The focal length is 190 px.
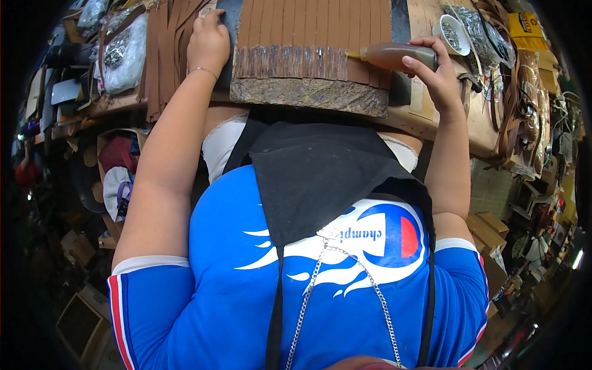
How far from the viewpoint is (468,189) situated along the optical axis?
239 millimetres

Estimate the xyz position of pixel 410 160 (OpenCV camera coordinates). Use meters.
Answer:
(0.276, -0.056, 0.419)

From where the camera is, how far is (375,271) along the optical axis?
146 millimetres

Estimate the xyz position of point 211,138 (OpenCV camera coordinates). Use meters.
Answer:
(-0.189, -0.094, 0.361)

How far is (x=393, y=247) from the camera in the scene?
0.158 metres

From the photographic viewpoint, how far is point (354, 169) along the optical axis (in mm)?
194

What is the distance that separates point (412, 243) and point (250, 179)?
176mm

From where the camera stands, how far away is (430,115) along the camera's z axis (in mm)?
334

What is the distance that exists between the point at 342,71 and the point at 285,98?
4.37 inches

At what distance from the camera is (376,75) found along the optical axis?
28.3 centimetres

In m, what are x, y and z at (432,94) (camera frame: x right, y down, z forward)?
(0.198, -0.132, 0.212)

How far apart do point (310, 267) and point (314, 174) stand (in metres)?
0.087

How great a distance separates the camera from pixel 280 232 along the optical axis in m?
0.147

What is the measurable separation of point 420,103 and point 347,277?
1.236 ft

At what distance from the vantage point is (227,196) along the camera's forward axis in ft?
0.570

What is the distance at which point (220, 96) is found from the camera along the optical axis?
34.2 centimetres

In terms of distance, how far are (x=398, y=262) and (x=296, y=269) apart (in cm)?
9.5
